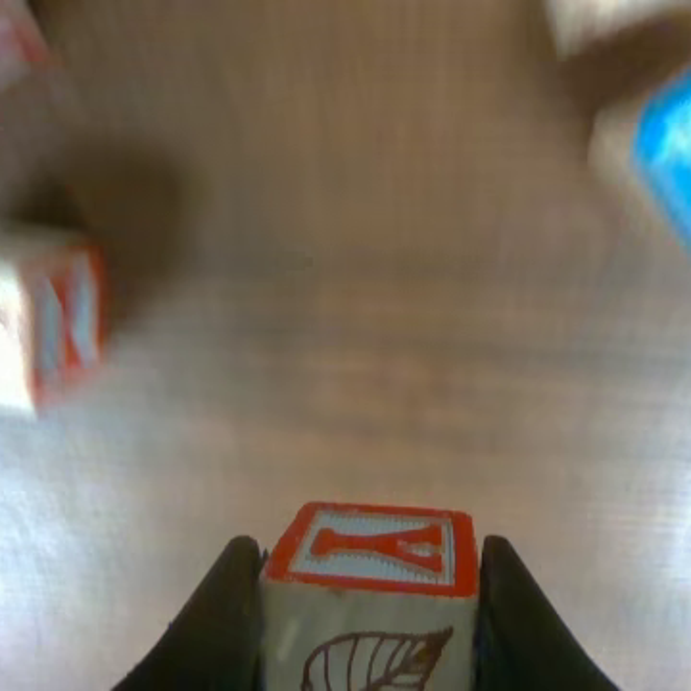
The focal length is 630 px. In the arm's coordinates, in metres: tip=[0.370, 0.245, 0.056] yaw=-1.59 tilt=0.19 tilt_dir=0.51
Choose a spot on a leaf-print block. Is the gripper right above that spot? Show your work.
Leaf-print block: pixel (369, 578)
Where the gripper would land: (365, 571)
Gap right in the picture ≈ 0.003 m
Gap up in the picture ≈ 0.010 m
Picture right, in the arm's axes = (cos(yaw), sin(yaw)) = (cos(-1.59), sin(-1.59)) = (-0.019, -1.000)
Picture up, in the arm's axes = (-sin(yaw), cos(yaw)) = (1.000, -0.019)
Move = gap right × picture right + gap up × picture up = 0.003 × (-0.019, -1.000) + 0.010 × (1.000, -0.019) = (0.010, -0.003) m
Target = tip + move = (0.370, 0.245) + (0.010, -0.003) = (0.380, 0.242) m
Length of the move = √(0.010² + (-0.003)²) = 0.010 m
Lined up (within 0.02 m)? 0.010 < 0.02, so yes
